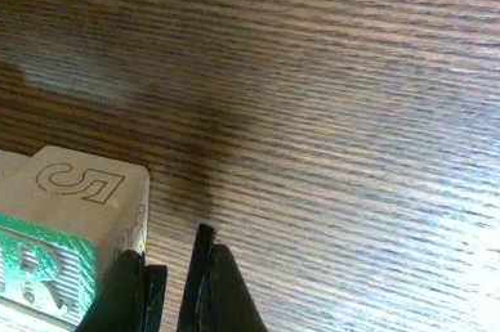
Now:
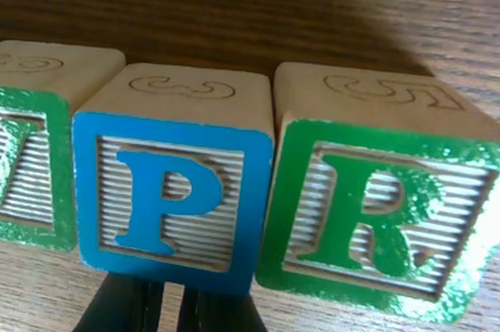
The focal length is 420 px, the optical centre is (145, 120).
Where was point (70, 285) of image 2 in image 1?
out of view
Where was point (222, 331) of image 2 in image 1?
on the gripper
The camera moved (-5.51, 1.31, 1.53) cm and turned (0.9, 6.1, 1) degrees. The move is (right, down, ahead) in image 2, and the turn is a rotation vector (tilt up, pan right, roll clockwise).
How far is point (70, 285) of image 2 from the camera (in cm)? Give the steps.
In image 1: out of view, so can't triangulate
Depth: about 12.0 cm
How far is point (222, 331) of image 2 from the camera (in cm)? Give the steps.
In image 1: it moves with the camera, so can't triangulate
Depth: about 5.8 cm
